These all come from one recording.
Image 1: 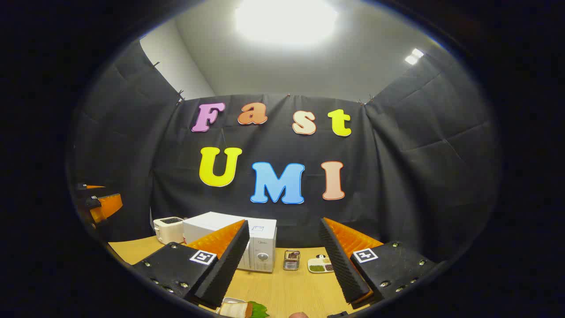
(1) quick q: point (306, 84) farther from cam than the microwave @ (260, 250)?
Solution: yep
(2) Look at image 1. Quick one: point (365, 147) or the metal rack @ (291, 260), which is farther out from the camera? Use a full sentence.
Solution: Seen from the camera, of the metal rack @ (291, 260) and point (365, 147) the further one is point (365, 147).
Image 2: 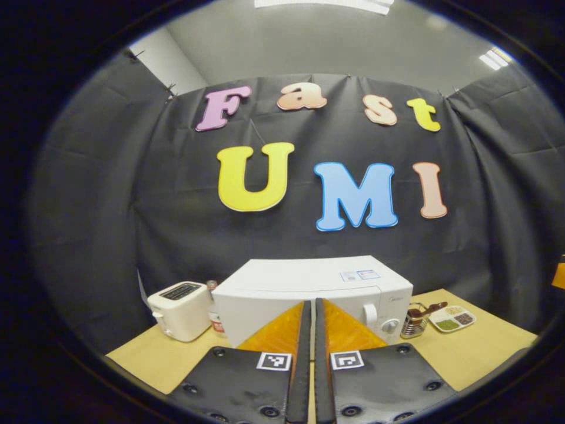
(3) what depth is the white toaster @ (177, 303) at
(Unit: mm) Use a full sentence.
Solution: The white toaster @ (177, 303) lies at roughly 455 millimeters from the camera.
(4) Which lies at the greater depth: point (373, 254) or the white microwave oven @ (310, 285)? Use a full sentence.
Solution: Of point (373, 254) and the white microwave oven @ (310, 285), the more distant from the viewpoint is point (373, 254).
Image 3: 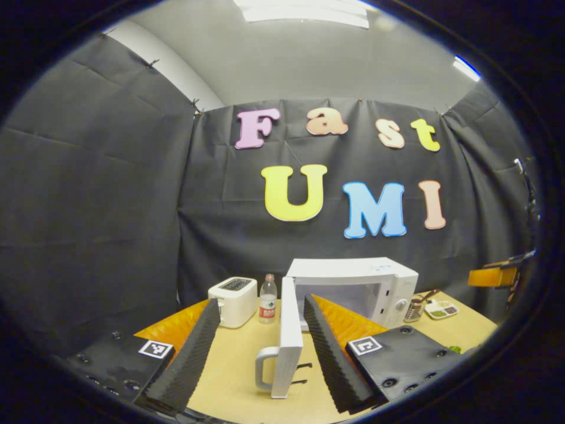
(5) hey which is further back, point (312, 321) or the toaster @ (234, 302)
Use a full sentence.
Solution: In terms of distance to the camera, between point (312, 321) and the toaster @ (234, 302) the larger belongs to the toaster @ (234, 302).
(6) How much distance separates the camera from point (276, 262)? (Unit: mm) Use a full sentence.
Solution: Looking through the camera, point (276, 262) is about 952 millimeters away.
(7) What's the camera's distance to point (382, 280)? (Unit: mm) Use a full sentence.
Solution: Point (382, 280) sits 518 millimeters from the camera.
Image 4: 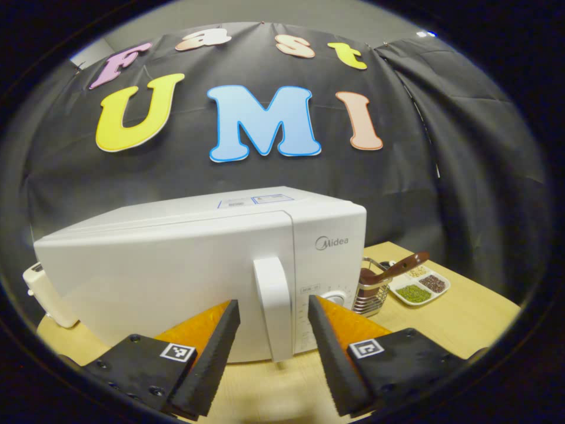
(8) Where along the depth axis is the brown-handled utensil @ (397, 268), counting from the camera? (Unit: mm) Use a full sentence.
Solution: The photo places the brown-handled utensil @ (397, 268) at a depth of 227 millimeters.
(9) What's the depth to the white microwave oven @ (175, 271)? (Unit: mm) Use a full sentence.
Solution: The white microwave oven @ (175, 271) is at a depth of 133 millimeters.
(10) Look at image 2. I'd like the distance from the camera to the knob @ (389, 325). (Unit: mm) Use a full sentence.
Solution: From where the picture was taken, the knob @ (389, 325) is about 308 millimeters away.
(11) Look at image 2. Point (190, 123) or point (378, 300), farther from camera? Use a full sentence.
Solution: Seen from the camera, of point (190, 123) and point (378, 300) the further one is point (190, 123).
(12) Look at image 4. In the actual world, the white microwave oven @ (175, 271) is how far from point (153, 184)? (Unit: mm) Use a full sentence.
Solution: The real-world distance between the white microwave oven @ (175, 271) and point (153, 184) is approximately 484 millimeters.
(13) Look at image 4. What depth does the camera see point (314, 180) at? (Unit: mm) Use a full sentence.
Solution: The scene depth at point (314, 180) is 608 millimeters.
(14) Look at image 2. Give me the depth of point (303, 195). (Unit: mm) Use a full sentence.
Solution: The camera is separated from point (303, 195) by 787 millimeters.
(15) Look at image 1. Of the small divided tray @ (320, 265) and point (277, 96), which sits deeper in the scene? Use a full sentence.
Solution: Of the small divided tray @ (320, 265) and point (277, 96), the more remote from the camera is point (277, 96).
